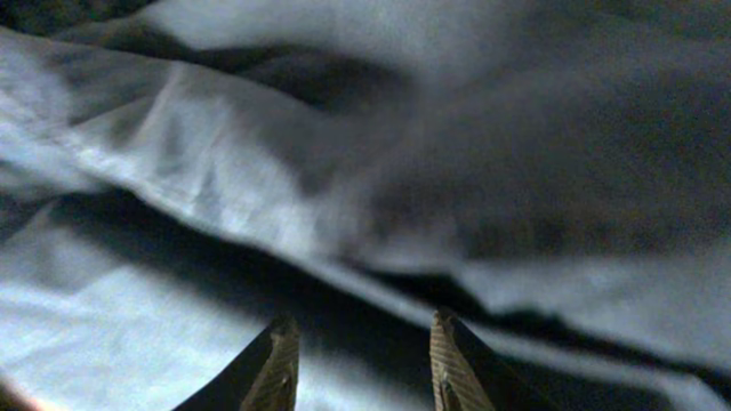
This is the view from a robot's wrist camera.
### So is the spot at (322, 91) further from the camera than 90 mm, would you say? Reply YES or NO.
YES

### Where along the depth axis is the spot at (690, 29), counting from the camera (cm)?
about 9.7 cm

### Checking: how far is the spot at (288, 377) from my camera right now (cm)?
about 8.3 cm

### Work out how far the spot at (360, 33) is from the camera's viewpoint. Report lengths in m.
about 0.129 m

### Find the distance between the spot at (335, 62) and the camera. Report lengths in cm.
about 13.5 cm

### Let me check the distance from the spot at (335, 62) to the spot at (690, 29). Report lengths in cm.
about 10.4 cm

